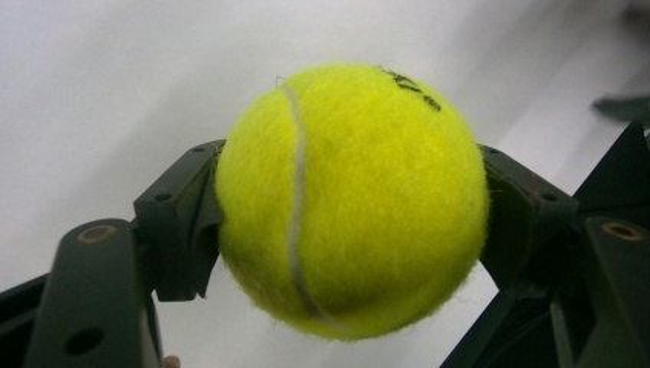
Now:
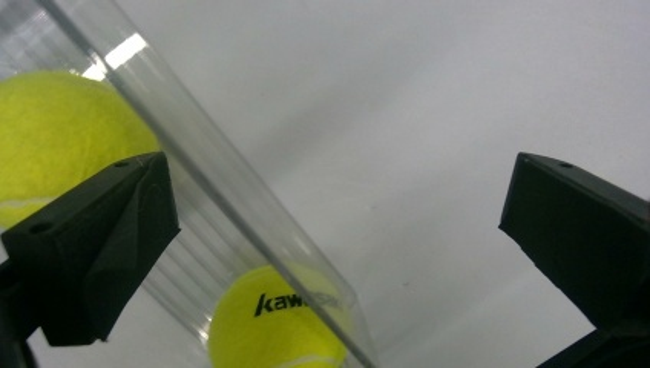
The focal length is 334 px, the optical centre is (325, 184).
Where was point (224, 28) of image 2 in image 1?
out of view
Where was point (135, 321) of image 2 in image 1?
out of view
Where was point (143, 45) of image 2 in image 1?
out of view
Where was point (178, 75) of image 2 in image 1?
out of view
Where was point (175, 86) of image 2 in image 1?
out of view
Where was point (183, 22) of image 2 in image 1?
out of view
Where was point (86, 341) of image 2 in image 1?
on the gripper
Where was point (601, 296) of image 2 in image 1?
on the gripper
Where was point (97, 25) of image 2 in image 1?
out of view
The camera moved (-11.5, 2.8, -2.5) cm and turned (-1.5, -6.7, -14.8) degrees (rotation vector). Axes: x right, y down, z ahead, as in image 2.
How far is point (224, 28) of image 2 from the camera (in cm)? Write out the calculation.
Same point in image 1: out of view, so can't triangulate
Depth by eye ~ 16.5 cm
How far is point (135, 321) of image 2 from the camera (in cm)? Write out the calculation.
Same point in image 1: out of view, so can't triangulate
Depth by eye ~ 19.8 cm
